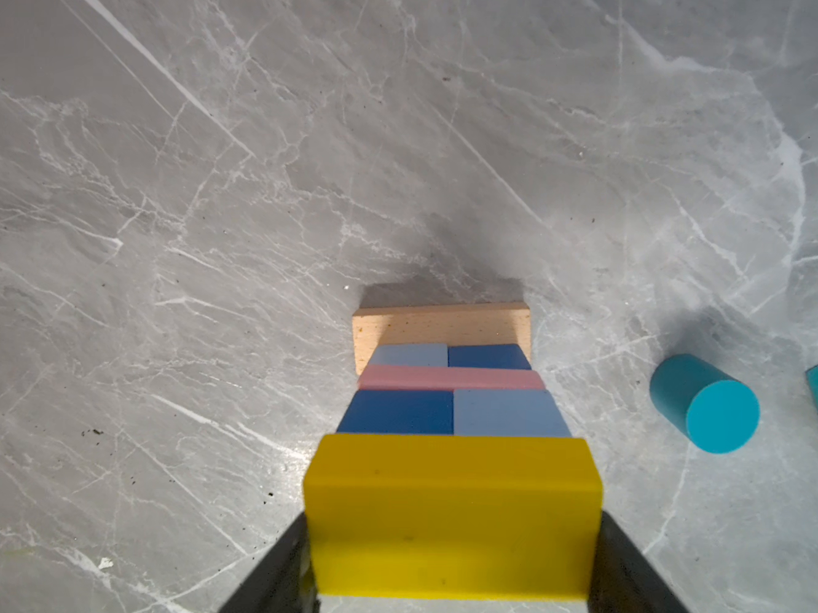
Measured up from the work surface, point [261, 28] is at 0.0 cm.
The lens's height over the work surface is 18.3 cm.
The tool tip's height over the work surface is 10.0 cm.
